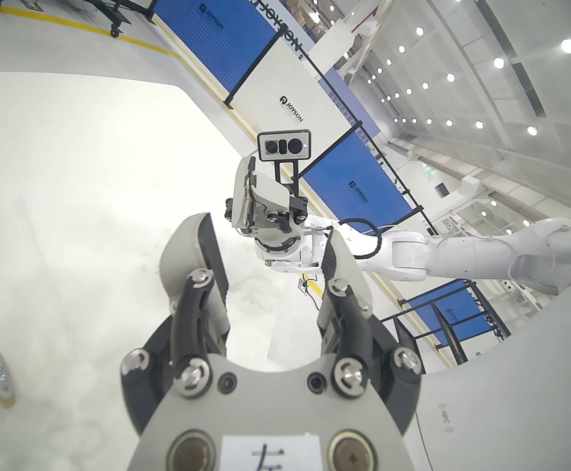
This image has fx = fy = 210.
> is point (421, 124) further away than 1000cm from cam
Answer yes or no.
no
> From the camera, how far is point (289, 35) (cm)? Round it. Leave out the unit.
230
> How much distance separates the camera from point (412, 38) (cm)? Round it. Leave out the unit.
497
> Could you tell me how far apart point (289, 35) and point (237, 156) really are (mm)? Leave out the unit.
2589
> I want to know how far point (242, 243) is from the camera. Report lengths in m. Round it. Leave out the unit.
0.47
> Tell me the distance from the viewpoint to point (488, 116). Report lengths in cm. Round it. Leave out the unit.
475
